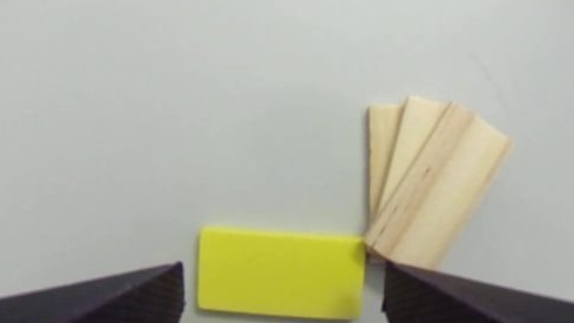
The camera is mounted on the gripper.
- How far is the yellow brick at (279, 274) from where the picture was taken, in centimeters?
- The depth is 13.2 centimeters.
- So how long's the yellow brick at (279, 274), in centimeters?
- Somewhere around 4.2 centimeters.
